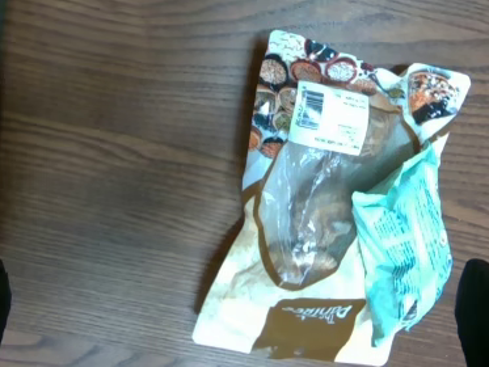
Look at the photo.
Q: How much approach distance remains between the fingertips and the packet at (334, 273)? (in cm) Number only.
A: 15.0
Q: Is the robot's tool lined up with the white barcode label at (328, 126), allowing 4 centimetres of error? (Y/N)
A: N
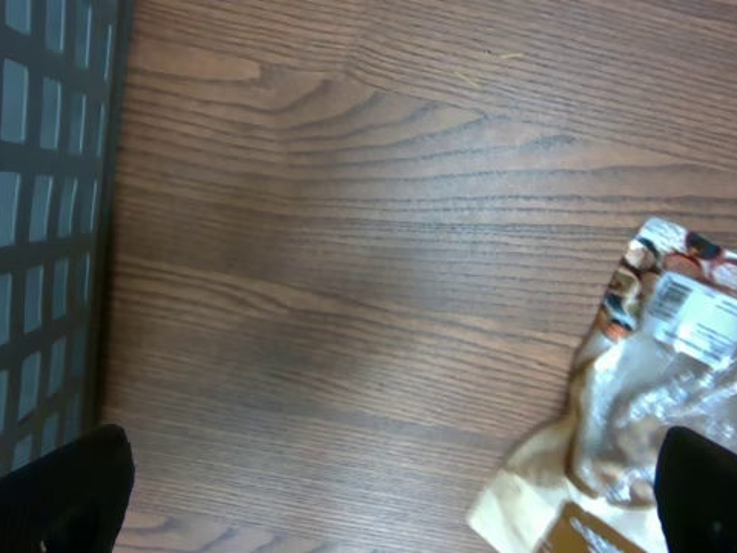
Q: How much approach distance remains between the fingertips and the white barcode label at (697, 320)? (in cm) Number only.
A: 20.0
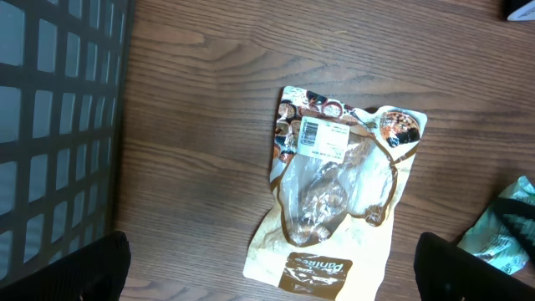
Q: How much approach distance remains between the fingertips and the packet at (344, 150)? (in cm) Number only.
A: 17.9
